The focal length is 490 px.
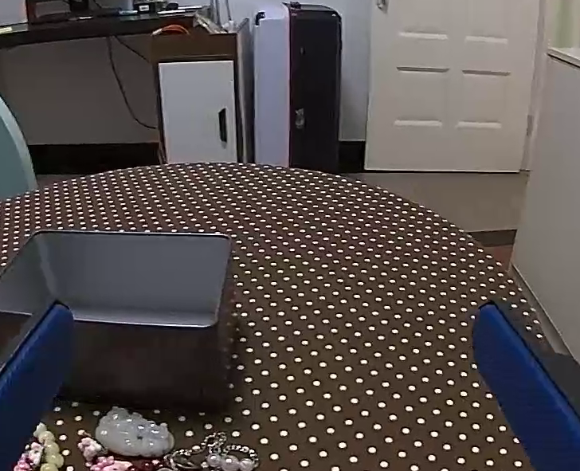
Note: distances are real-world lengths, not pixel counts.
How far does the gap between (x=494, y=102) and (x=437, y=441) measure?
224.8cm

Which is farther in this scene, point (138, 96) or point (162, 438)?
point (138, 96)

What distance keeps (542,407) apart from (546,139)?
4.441 feet

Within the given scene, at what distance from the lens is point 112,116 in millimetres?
2309

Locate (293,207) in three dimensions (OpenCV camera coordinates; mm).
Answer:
(4, -29, 507)

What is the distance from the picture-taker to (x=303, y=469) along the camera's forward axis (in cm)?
24.2

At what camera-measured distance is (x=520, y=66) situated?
2079mm

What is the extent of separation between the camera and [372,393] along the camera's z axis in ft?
0.95

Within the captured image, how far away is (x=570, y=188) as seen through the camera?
1.12 meters

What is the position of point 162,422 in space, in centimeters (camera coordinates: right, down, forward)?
(-7.3, 11.2, 26.8)

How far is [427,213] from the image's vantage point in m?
0.49

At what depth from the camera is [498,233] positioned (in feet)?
6.18

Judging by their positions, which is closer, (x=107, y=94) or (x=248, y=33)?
(x=248, y=33)

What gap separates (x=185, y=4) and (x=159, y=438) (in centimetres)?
214.4

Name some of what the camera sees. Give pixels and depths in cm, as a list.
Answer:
- box (123, 316): 24.5 cm

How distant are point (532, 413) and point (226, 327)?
8.44 inches

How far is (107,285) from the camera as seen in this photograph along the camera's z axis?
26.9 centimetres

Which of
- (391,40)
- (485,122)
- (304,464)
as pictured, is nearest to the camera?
(304,464)
